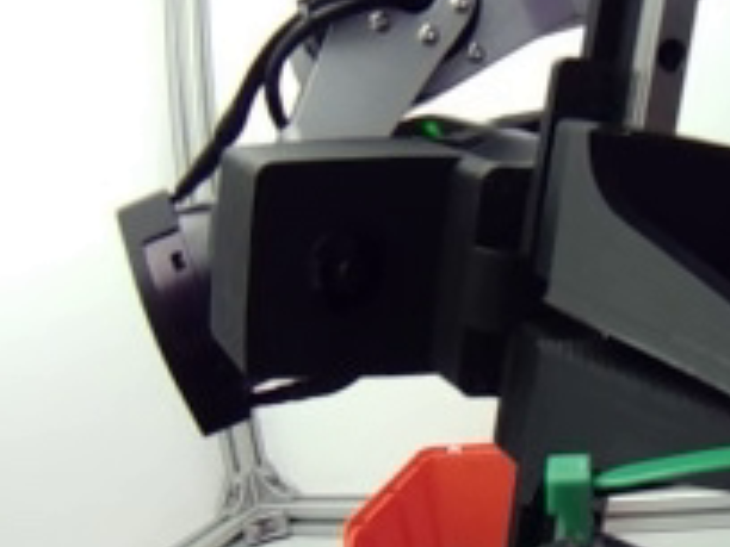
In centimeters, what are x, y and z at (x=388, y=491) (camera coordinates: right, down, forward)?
(1.6, 18.3, 66.9)

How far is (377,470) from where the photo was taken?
0.922 m

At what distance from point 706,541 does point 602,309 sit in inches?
26.03

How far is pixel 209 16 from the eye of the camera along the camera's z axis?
0.956 m

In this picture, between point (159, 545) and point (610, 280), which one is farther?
point (159, 545)

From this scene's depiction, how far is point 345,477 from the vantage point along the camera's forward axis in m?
0.942

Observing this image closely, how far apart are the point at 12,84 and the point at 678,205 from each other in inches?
28.92

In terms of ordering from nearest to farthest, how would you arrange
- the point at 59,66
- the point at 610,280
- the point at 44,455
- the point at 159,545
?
the point at 610,280 < the point at 44,455 < the point at 59,66 < the point at 159,545

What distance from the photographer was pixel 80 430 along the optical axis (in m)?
0.781

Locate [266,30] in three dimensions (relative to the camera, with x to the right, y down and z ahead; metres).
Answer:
(-0.125, -0.282, 0.923)

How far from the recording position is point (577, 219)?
0.493 feet

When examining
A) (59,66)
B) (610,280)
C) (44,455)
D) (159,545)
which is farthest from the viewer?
(159,545)

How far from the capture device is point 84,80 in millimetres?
828

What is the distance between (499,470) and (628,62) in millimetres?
590

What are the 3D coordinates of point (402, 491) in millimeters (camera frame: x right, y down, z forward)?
(28, 187, 682)

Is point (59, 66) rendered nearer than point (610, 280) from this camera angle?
No

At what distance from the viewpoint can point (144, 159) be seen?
36.15 inches

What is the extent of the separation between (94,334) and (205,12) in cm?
40.6

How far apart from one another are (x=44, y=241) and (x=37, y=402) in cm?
15.4

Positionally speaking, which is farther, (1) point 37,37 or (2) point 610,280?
(1) point 37,37

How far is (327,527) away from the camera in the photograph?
36.29 inches

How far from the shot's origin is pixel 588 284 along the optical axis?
0.148 meters

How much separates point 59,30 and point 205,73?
20.9cm
